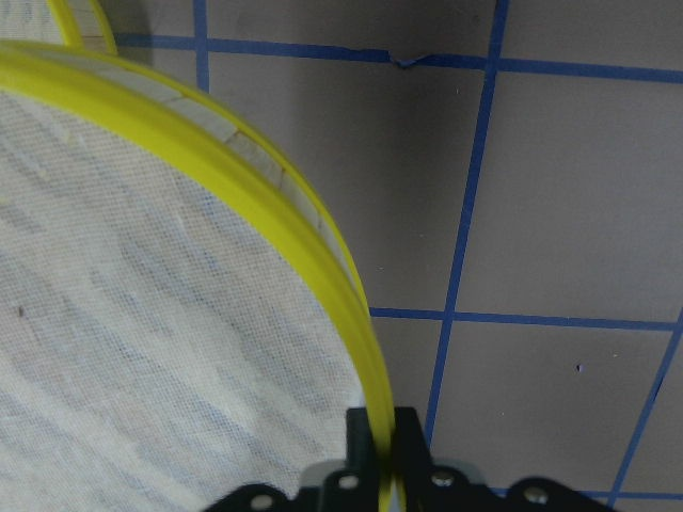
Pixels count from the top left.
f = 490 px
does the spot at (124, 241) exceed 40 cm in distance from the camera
no
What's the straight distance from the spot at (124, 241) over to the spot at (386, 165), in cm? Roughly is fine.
30 cm
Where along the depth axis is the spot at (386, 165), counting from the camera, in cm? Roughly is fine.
44 cm
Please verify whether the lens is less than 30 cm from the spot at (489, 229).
no
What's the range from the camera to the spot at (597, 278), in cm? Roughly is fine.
48 cm
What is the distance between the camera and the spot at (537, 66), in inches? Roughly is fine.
16 in
